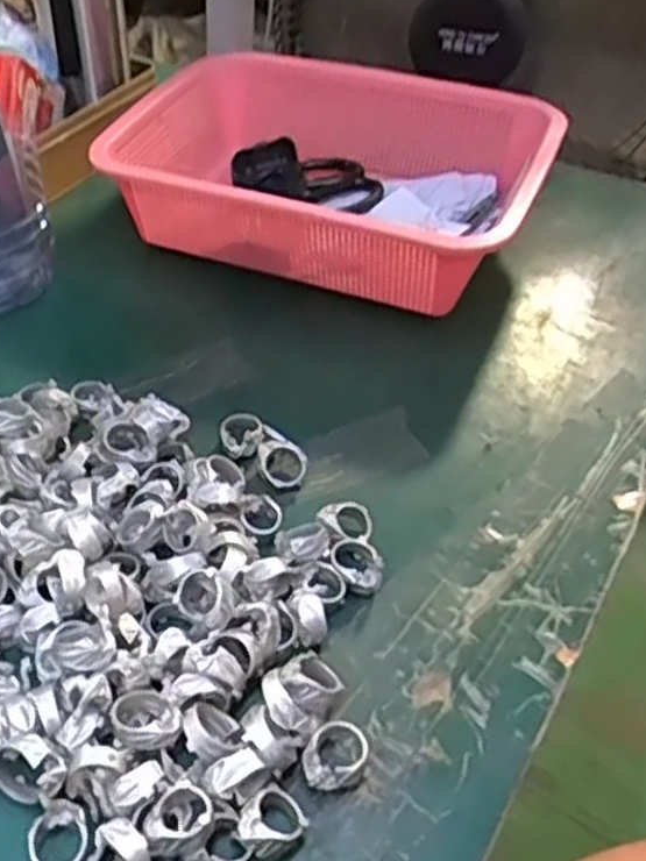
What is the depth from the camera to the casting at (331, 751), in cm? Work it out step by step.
Opposite edges: (334, 720), (334, 792)
Physical size parallel to the image plane: about 3.1 cm
Size in pixels = 792 - 720 = 72 px
Focal length: about 870 px
Depth = focal length * physical size / size in pixels = 870 * 3.1 / 72 = 37.5 cm
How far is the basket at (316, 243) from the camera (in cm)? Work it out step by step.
Opposite edges: (119, 117), (525, 217)
Physical size parallel to the image plane: about 31.9 cm
Size in pixels = sqrt((525 - 119)^2 + (217 - 117)^2) = 418 px
Depth = focal length * physical size / size in pixels = 870 * 31.9 / 418 = 66.4 cm
